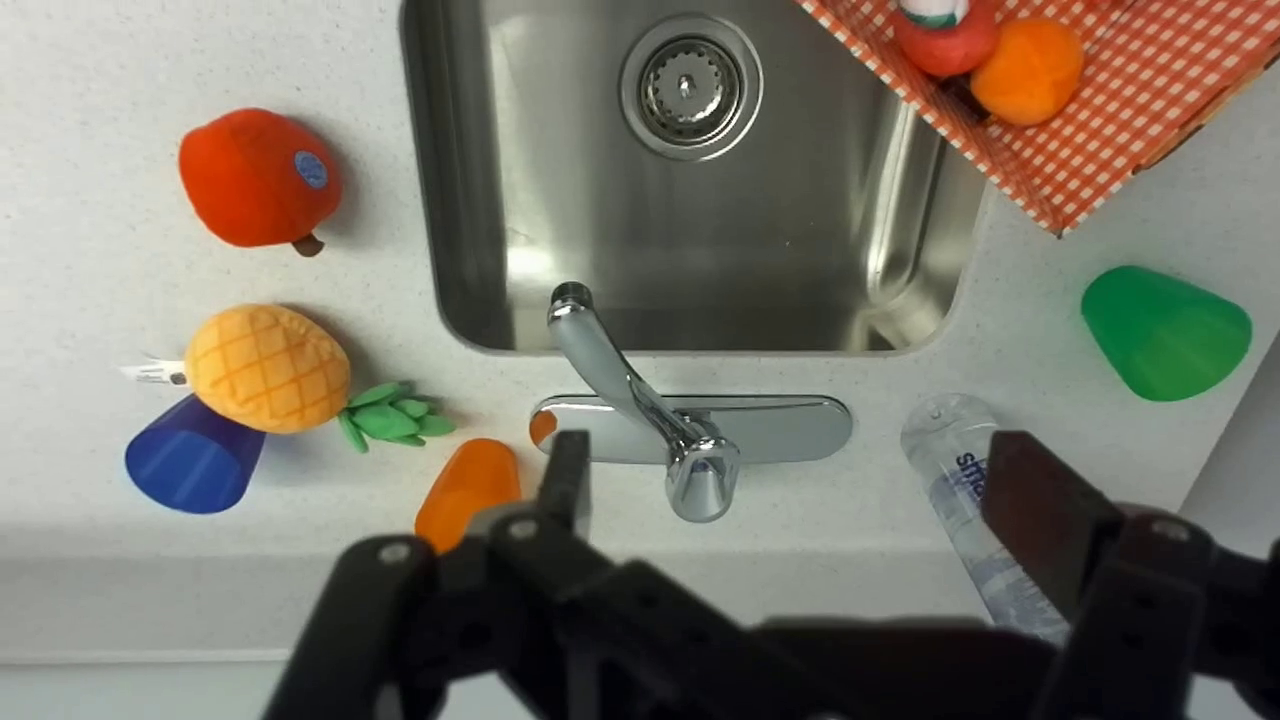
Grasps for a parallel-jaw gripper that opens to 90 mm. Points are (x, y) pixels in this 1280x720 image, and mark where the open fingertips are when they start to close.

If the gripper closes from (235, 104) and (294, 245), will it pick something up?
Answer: Yes

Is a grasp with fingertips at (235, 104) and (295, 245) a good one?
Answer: Yes

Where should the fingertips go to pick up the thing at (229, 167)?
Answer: [[196, 113], [318, 238]]

